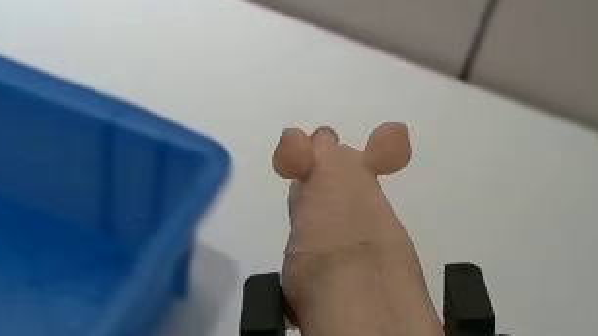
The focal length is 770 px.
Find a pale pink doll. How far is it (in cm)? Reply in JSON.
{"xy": [354, 270], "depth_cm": 15.9}
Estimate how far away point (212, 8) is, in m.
0.51
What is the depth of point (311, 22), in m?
0.54
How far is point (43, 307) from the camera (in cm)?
31.4
